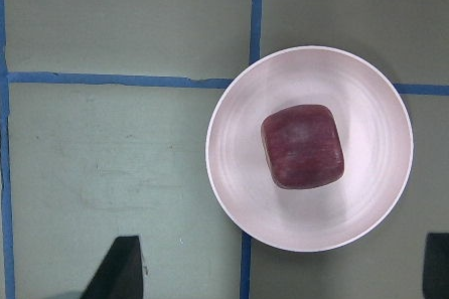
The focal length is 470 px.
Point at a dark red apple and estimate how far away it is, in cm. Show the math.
Position in the image: (301, 140)
Edges: (293, 106), (312, 187)
Apparent span = sqrt((312 - 293)**2 + (187 - 106)**2) = 83 px
True span ~ 7.0 cm
Distance = focal length * true span / apparent span = 470 * 7.0 / 83 = 39.6 cm
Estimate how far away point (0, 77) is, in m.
0.442
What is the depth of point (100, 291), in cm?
11.1
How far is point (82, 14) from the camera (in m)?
0.437
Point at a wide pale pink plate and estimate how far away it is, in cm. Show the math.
Position in the image: (323, 217)
Edges: (206, 148), (412, 148)
Apparent span = 412 - 206 = 206 px
True span ~ 19.3 cm
Distance = focal length * true span / apparent span = 470 * 19.3 / 206 = 44.0 cm
